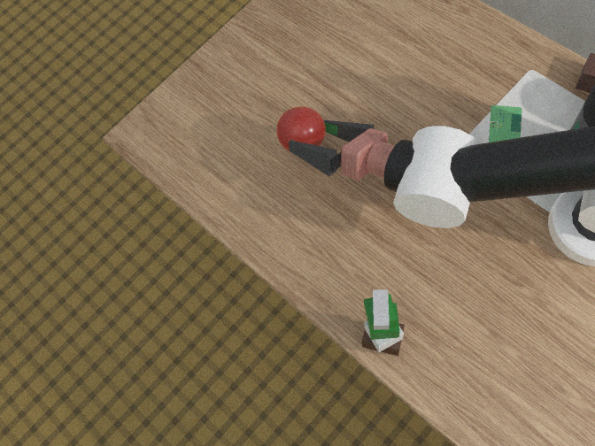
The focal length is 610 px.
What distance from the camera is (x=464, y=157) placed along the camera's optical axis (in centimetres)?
85.9

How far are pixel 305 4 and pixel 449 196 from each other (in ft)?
2.03

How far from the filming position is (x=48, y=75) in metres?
2.25

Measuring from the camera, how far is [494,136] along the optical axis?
1.10m

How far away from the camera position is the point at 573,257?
983 millimetres

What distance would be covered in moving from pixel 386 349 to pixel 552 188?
34.4 cm

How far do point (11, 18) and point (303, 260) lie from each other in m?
1.95

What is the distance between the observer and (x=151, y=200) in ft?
6.52

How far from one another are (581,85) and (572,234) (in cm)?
30.4

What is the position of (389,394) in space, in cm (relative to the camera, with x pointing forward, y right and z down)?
(166.4, 24.9, 46.5)

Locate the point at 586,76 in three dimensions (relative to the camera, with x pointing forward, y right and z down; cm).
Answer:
(108.0, 50.8, -25.8)

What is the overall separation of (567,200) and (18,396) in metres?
1.58

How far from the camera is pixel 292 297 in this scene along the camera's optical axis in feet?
3.37

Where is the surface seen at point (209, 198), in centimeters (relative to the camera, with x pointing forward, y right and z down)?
(112.0, -16.1, -4.5)

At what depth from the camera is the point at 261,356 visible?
174.6cm

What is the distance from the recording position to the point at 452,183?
86.1 centimetres

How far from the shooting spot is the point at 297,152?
100.3 centimetres
